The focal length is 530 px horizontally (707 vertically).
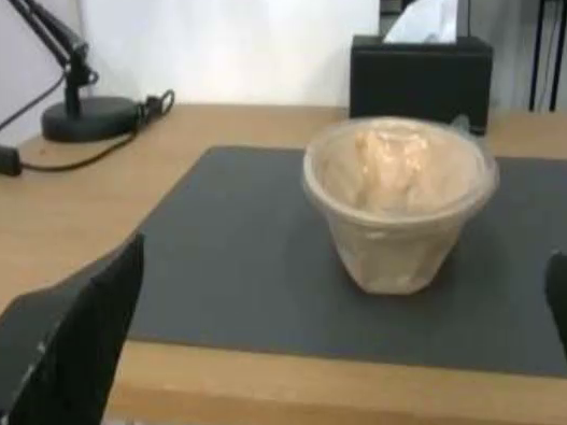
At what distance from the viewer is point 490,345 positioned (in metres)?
0.343

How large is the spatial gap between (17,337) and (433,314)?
323 millimetres

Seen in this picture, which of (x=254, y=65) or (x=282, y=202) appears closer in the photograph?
(x=282, y=202)

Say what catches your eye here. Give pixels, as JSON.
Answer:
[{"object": "beige paper bowl", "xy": [397, 199]}]

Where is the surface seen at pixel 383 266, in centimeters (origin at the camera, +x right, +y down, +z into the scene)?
(7.1, 2.8, 36.5)

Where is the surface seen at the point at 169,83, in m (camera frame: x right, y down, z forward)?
(-0.200, -0.170, 0.951)

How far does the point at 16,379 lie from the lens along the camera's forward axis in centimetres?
8.3

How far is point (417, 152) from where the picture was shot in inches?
19.11

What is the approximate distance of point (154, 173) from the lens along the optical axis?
2.112 feet

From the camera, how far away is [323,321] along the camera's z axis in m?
0.373

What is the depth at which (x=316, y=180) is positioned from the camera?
40.6 cm

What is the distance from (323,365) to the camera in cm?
33.5

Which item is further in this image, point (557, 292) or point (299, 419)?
point (299, 419)

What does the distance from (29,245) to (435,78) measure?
0.530m

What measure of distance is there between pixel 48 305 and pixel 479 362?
292mm

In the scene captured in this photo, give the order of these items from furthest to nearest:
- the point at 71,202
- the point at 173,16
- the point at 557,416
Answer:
the point at 173,16 > the point at 71,202 > the point at 557,416

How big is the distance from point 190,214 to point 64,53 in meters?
0.393

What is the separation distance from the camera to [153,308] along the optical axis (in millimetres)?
396
